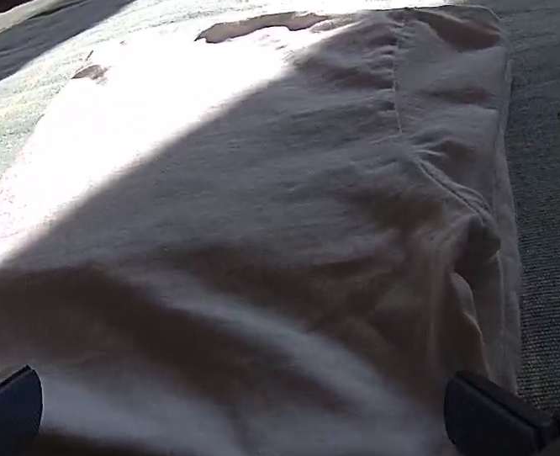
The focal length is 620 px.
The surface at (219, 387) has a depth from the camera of 6.9 in.
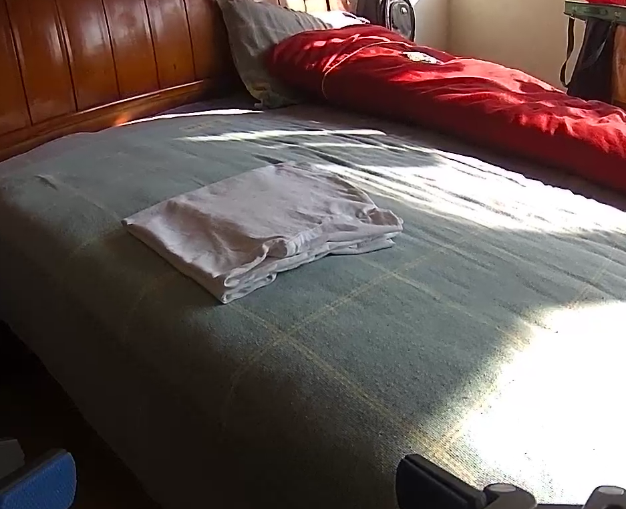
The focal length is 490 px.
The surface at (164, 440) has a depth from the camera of 18.5 in.
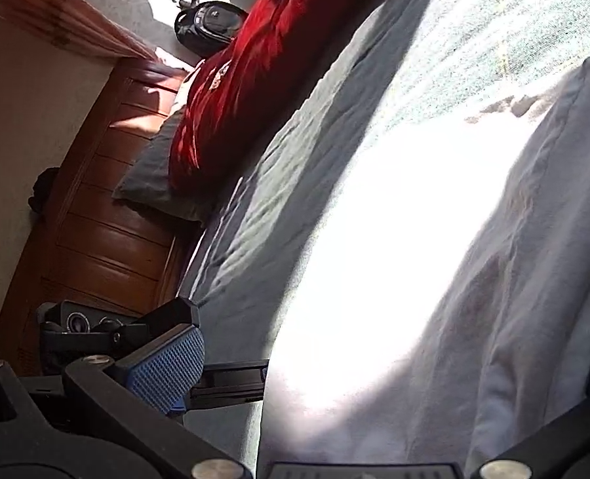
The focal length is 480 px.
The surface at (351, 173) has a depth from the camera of 18.0 in.
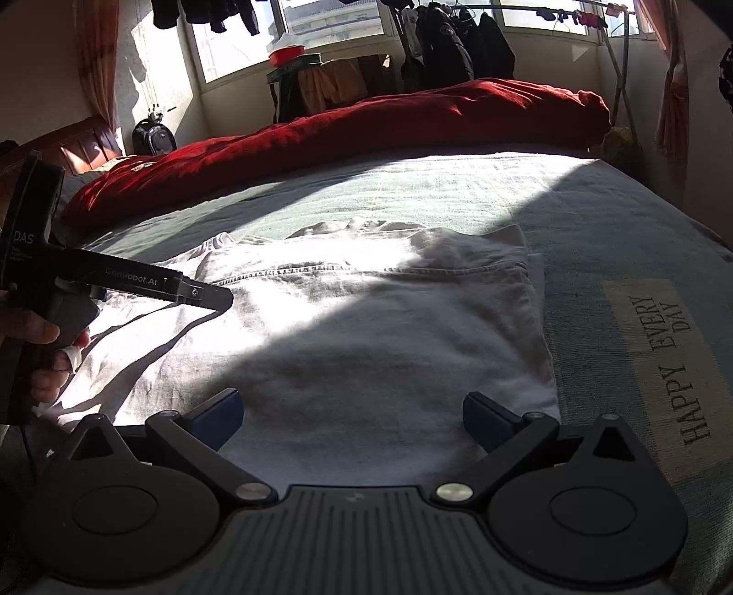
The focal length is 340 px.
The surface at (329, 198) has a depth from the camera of 17.9 in.
